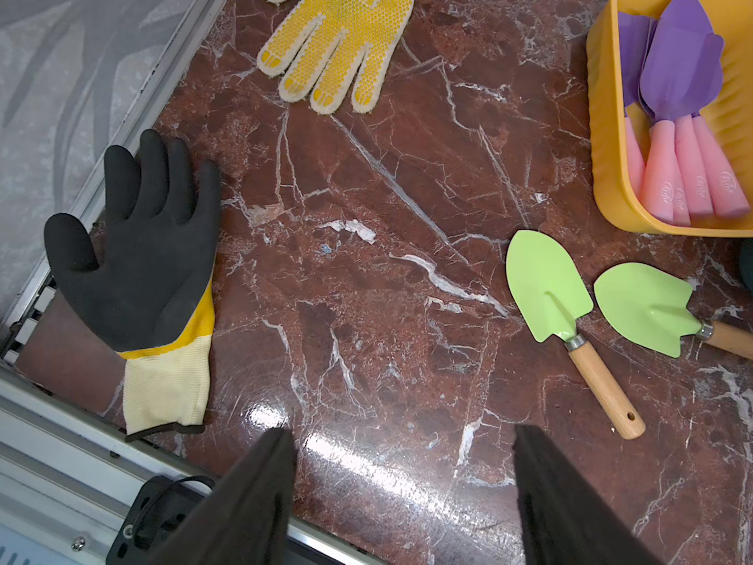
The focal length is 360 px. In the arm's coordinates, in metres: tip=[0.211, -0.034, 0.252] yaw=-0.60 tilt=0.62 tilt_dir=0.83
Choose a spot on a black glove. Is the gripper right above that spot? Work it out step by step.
Black glove: at (146, 245)
Spot straight below the gripper: (376, 340)
Gap right in the image ≈ -0.192 m
Gap up in the image ≈ 0.079 m
Image right, in the arm's axes = (cos(yaw), sin(yaw)) = (cos(-0.60), sin(-0.60)) = (0.825, -0.565)
Image up, in the arm's axes = (-sin(yaw), cos(yaw)) = (0.565, 0.825)
Move = gap right * image right + gap up * image up = -0.192 * (0.825, -0.565) + 0.079 * (0.565, 0.825) = (-0.114, 0.174) m
Goal = tip + move = (0.211, -0.034) + (-0.114, 0.174) = (0.097, 0.140) m
Length of the move = sqrt((-0.114)^2 + 0.174^2) = 0.208 m
Lined up (within 0.02 m)? 0.208 >= 0.02, so no
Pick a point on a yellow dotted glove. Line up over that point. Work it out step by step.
Yellow dotted glove: at (341, 15)
Spot straight below the gripper: (376, 340)
Gap right in the image ≈ -0.036 m
Gap up in the image ≈ 0.305 m
Image right, in the arm's axes = (cos(yaw), sin(yaw)) = (cos(-0.60), sin(-0.60)) = (0.825, -0.565)
Image up, in the arm's axes = (-sin(yaw), cos(yaw)) = (0.565, 0.825)
Move = gap right * image right + gap up * image up = -0.036 * (0.825, -0.565) + 0.305 * (0.565, 0.825) = (0.143, 0.272) m
Goal = tip + move = (0.211, -0.034) + (0.143, 0.272) = (0.354, 0.238) m
Length of the move = sqrt(0.143^2 + 0.272^2) = 0.307 m
Already lined up (within 0.02 m)? 0.307 >= 0.02, so no
